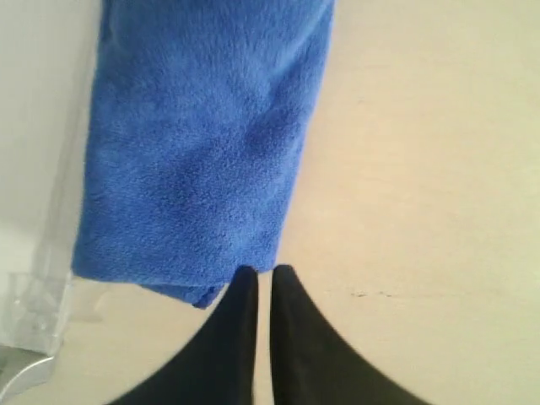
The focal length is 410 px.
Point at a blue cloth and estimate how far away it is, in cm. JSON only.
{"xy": [205, 92], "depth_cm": 14.8}
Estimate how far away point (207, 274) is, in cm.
16.9
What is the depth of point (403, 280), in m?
0.216
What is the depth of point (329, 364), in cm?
7.1
